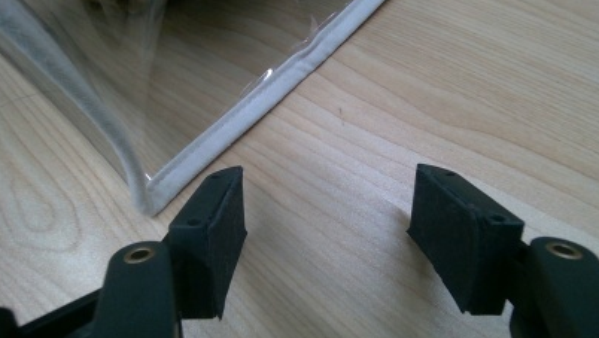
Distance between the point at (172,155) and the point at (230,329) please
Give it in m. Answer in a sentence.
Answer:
The Euclidean distance from the point at (172,155) to the point at (230,329) measures 0.070 meters.
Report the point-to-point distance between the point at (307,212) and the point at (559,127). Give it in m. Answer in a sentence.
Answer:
The actual distance between the point at (307,212) and the point at (559,127) is close to 0.106 meters.
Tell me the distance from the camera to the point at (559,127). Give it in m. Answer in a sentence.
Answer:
From where the picture was taken, the point at (559,127) is about 0.127 meters away.
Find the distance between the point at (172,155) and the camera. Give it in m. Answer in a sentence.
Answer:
The point at (172,155) has a depth from the camera of 0.130 meters.
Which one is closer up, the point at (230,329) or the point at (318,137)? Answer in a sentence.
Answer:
Between the point at (230,329) and the point at (318,137), the one closer to the camera is the point at (230,329).
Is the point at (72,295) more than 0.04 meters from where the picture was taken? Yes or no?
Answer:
yes
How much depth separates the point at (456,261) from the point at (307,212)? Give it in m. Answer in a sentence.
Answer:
From the viewpoint, the point at (307,212) is farther than the point at (456,261) by approximately 0.044 meters.
